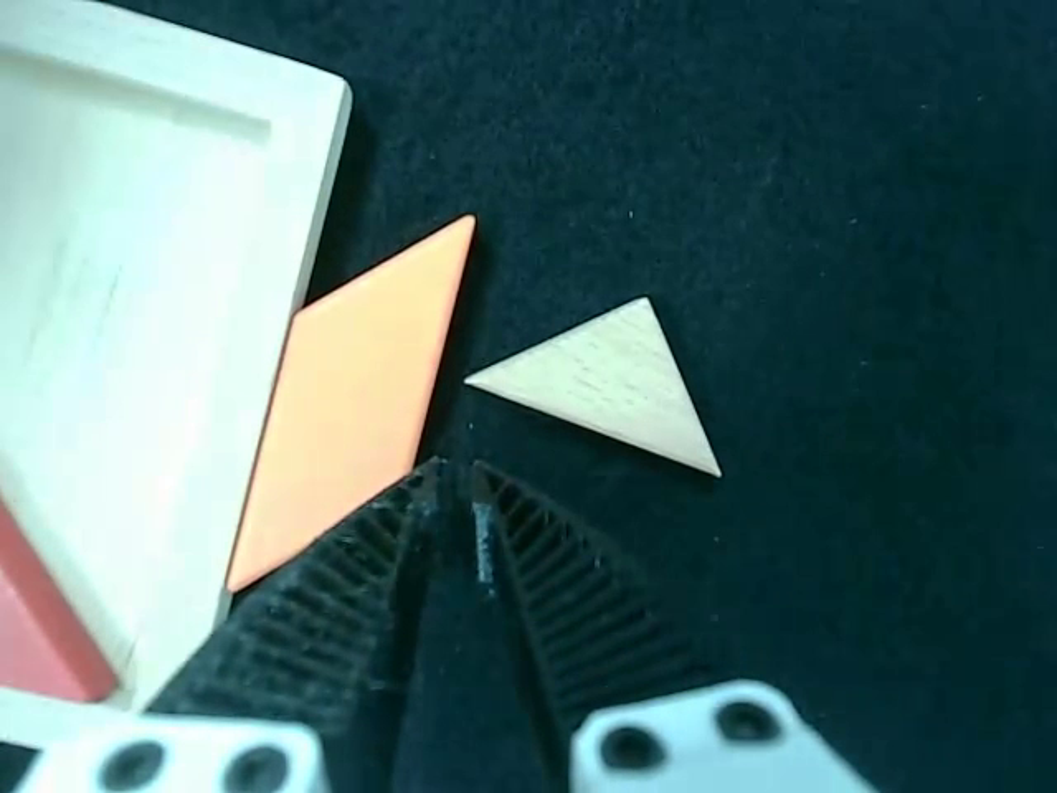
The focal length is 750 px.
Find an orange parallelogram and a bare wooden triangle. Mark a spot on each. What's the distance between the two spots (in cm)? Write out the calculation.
Orange parallelogram: at (355, 405), depth ≈ 12.7 cm
Bare wooden triangle: at (611, 385), depth ≈ 13.1 cm
Difference across the image ≈ 4.4 cm
Depth difference = 13.1 - 12.7 = 0.4 cm
Distance = √(difference across the image² + depth difference²) = √(4.4² + 0.4²) = 4.4 cm
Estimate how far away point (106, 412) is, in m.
0.13
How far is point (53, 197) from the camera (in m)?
0.13
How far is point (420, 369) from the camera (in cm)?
12.7
